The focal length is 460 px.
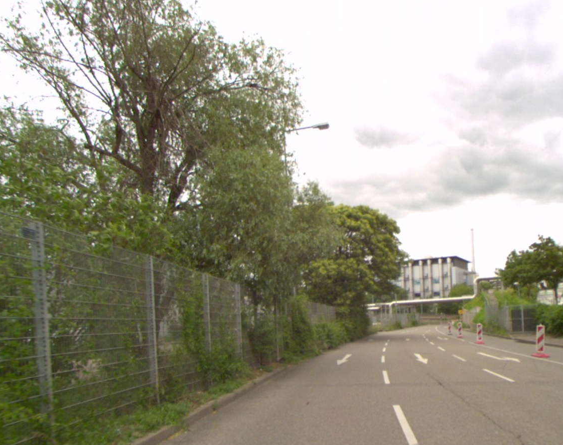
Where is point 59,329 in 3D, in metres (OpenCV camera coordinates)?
(-2.45, 1.22, 5.37)

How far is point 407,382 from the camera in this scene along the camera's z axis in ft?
34.3

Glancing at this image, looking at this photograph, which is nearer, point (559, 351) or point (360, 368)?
point (360, 368)

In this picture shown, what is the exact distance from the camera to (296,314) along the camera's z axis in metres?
19.9

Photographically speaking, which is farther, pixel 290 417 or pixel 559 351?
pixel 559 351

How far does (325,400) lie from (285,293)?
574 centimetres

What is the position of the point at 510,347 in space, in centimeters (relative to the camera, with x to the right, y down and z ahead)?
(1122, 588, 2038)

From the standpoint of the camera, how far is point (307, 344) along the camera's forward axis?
69.5ft

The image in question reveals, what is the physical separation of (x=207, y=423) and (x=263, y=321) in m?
6.58

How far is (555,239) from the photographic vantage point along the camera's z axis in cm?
3349

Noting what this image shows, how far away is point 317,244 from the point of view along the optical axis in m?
14.2

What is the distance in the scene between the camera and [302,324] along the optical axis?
2036cm

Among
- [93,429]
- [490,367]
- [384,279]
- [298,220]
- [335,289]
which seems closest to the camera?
[93,429]

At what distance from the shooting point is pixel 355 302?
119 ft

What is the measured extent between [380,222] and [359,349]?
17136 millimetres

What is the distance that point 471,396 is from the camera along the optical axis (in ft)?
26.8

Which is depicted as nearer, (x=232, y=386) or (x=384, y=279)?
(x=232, y=386)

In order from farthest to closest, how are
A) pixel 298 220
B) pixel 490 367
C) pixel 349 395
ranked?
pixel 298 220 → pixel 490 367 → pixel 349 395

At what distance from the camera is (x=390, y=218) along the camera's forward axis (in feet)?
122

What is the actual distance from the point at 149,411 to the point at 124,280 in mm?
2126

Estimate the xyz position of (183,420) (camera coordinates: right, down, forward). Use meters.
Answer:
(-1.49, 3.00, 6.78)

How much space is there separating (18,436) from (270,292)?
10.0m

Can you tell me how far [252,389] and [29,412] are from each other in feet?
20.9
